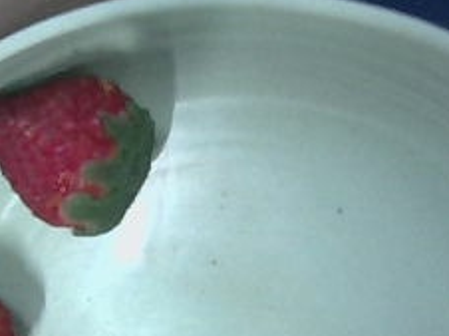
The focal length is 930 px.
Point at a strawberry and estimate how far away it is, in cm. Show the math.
Position in the image: (70, 140)
Edge pixels: (10, 92), (132, 199)
Apparent size = √((132 − 10)² + (199 − 92)²) = 162 px
Real size ≈ 3.2 cm
Distance = focal length × real size ÷ apparent size = 930 × 3.2 ÷ 162 = 18.4 cm
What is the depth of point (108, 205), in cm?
18.2
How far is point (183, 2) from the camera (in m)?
0.165
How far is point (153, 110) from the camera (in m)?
0.191
